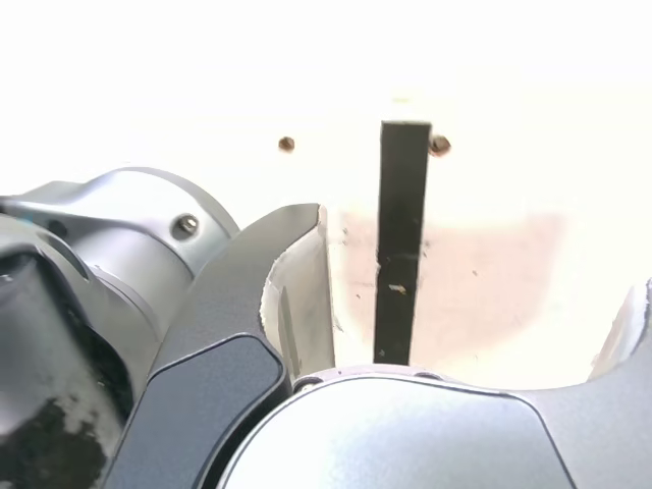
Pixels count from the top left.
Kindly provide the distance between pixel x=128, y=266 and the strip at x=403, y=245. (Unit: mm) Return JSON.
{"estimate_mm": 121}
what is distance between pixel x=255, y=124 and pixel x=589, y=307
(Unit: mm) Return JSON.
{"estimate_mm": 175}
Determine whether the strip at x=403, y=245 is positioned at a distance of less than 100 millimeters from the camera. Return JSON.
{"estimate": false}
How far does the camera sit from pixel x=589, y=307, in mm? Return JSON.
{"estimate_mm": 185}
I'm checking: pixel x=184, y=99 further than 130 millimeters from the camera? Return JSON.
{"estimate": true}
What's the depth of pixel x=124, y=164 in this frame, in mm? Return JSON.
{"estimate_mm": 193}
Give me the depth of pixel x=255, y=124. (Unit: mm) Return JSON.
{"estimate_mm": 172}
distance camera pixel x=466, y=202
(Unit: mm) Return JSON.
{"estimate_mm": 171}
